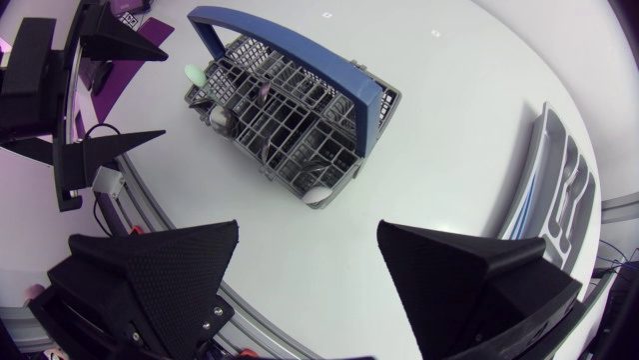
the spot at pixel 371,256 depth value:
29.4cm
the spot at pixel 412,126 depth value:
32.7cm
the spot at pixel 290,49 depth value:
12.6cm
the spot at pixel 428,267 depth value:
6.0cm
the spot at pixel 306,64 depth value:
12.7cm
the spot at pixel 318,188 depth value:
18.4cm
